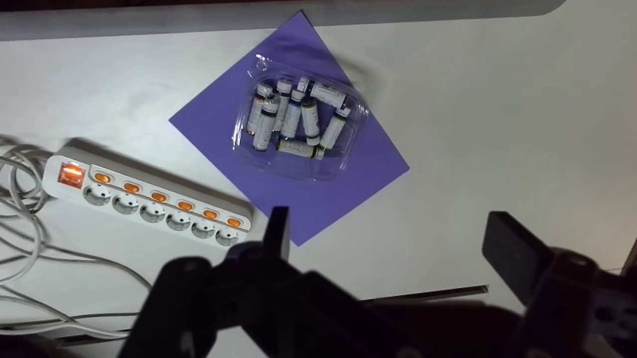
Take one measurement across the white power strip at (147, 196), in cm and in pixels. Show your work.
Physical size ≈ 9.1 cm
Endpoints: (138, 222), (157, 169)
Size in pixels = sqrt((157 - 138)^2 + (222 - 169)^2) = 56 px
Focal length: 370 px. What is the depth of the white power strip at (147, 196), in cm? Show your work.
Depth = focal length * physical size / size in pixels = 370 * 9.1 / 56 = 60.1 cm
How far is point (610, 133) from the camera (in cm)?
68.9
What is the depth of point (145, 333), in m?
0.08
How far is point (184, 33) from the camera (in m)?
0.51
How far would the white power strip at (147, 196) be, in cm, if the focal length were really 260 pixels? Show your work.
Depth = focal length * physical size / size in pixels = 260 * 9.1 / 56 = 42.2 cm
